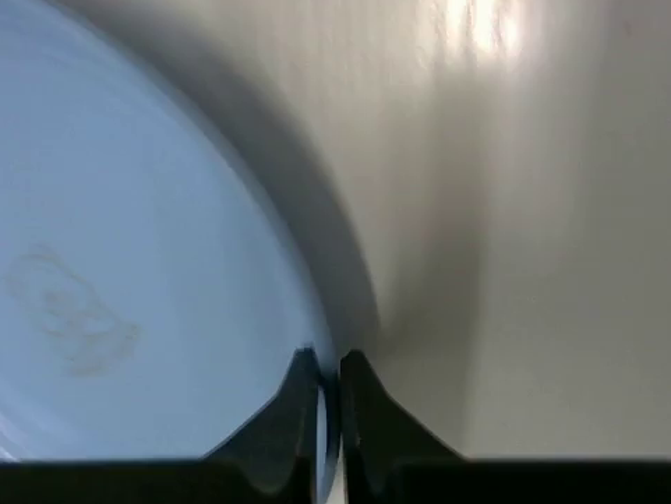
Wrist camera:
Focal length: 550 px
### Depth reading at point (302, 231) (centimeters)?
around 13.6 centimetres

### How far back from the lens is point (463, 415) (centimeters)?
around 14.3 centimetres

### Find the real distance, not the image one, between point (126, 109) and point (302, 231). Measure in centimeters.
around 5.2 centimetres

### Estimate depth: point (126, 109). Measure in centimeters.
around 13.5 centimetres

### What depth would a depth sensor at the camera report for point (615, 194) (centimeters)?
around 10.7 centimetres

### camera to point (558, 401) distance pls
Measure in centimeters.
around 13.1 centimetres

